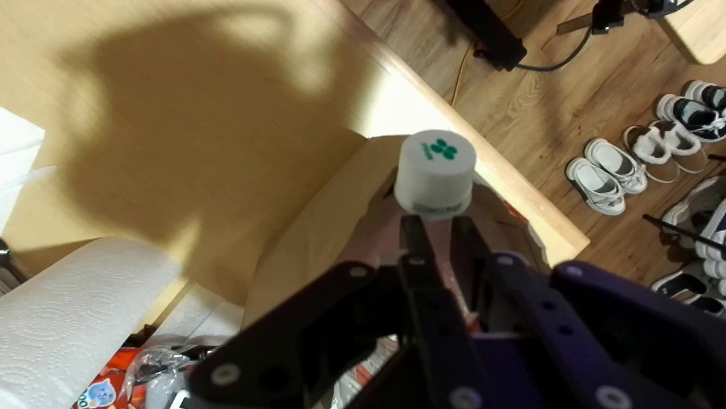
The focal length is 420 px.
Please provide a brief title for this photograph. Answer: Gripper with white object above paper bag
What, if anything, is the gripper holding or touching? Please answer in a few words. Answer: A white cylindrical object with green printing
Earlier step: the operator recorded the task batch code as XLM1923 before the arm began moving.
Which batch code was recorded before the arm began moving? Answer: The recorded batch code was XLM1923.
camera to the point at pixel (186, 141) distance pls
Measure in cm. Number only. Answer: 51.8
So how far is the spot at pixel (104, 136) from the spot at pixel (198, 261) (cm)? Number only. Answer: 19.1
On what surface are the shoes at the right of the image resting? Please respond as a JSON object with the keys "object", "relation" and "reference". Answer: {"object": "shoes", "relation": "on", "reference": "wood-look floor"}
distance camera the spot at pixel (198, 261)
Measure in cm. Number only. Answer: 55.4
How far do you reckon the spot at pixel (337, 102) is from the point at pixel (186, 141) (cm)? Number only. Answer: 19.4
